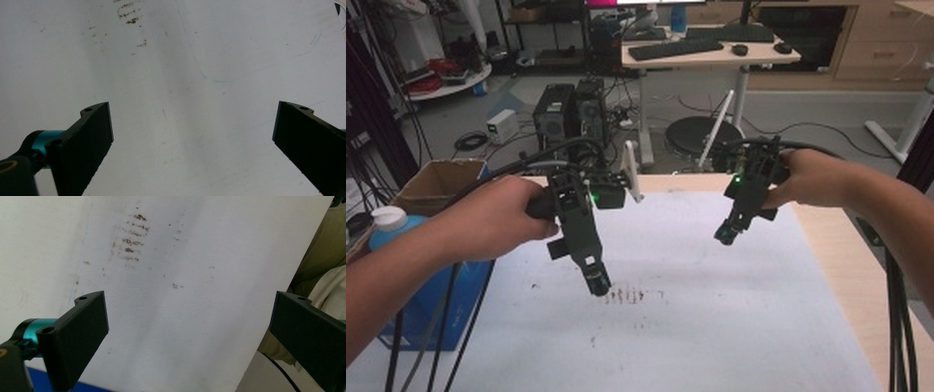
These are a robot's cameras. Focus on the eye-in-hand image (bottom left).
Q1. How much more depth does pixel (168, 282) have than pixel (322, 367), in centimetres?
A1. 18.4

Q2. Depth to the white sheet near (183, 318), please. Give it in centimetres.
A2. 26.7

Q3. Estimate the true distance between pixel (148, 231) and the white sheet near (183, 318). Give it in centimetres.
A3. 13.4

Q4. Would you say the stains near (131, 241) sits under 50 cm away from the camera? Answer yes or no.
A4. Yes.

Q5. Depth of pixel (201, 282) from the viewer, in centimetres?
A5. 25.7

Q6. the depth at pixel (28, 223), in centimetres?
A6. 22.5

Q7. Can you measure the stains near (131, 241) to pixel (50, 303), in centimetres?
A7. 14.4

